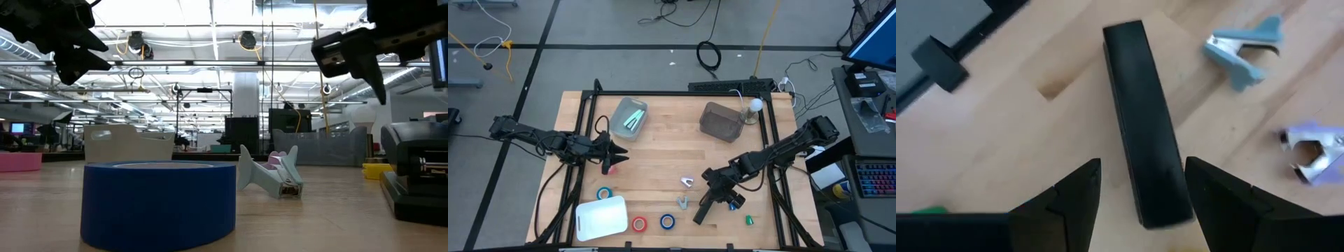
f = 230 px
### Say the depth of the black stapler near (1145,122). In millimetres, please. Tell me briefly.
It's 138 mm away.

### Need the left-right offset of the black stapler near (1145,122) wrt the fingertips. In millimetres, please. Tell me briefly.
Maybe 4 mm to the right.

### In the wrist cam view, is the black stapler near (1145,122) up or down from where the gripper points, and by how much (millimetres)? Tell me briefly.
Jog 10 mm up.

